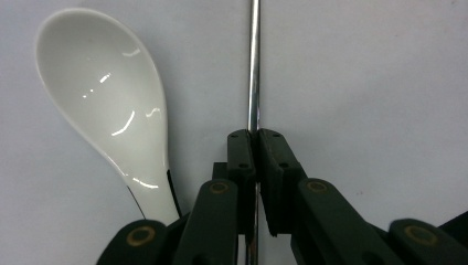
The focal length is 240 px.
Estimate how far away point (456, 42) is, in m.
0.104
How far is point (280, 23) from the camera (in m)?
0.103
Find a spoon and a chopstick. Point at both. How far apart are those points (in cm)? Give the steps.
Spoon: at (104, 99), depth ~ 10.7 cm
Chopstick: at (254, 66), depth ~ 10.6 cm
Offset across the image ~ 6.9 cm
Depth offset = 10.7 - 10.6 = 0.1 cm
Distance = sqrt(offset across the image**2 + depth offset**2) = sqrt(6.9**2 + 0.1**2) = 6.9 cm
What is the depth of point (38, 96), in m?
0.107
